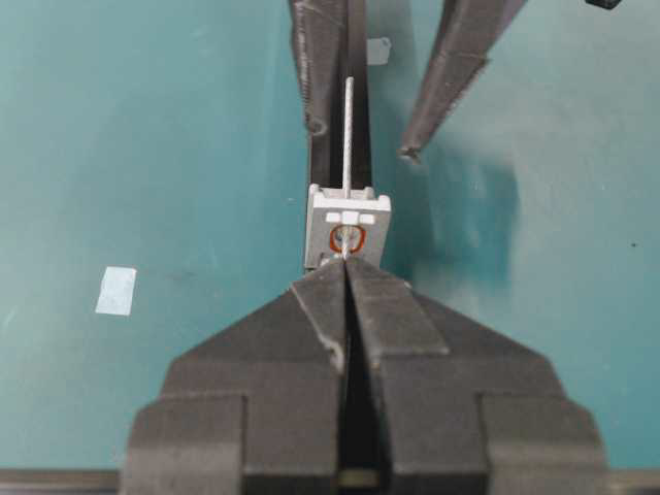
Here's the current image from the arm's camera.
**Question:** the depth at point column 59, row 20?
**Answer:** 29.2cm.

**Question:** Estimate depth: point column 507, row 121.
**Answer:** It's about 27.8cm away.

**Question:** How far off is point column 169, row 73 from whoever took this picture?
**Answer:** Somewhere near 27.7cm.

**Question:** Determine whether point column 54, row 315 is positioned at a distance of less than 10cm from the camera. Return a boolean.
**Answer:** False

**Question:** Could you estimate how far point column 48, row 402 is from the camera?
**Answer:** Point column 48, row 402 sits about 19.4cm away.

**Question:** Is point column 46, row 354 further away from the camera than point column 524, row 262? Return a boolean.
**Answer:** False

